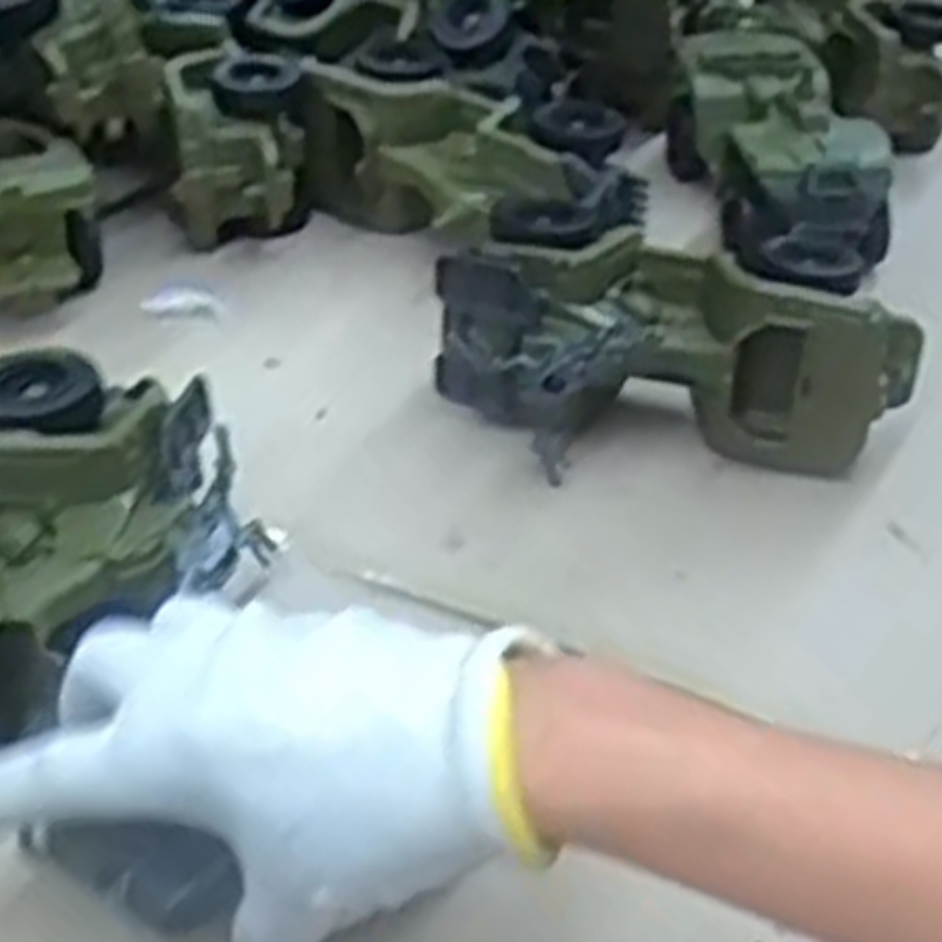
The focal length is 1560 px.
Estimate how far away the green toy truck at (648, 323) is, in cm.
65.0
